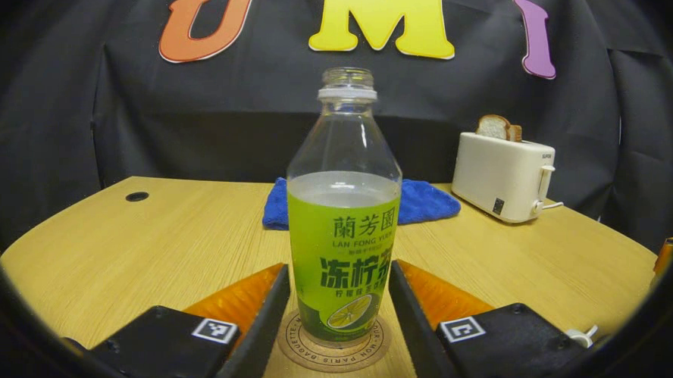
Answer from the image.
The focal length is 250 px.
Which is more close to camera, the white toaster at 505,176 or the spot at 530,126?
white toaster at 505,176
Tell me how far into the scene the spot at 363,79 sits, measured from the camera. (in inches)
3.9
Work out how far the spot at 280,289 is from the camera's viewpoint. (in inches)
4.7
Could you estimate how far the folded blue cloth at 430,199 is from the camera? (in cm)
39.6
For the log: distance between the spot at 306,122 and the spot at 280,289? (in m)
0.396
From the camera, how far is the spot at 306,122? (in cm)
45.4
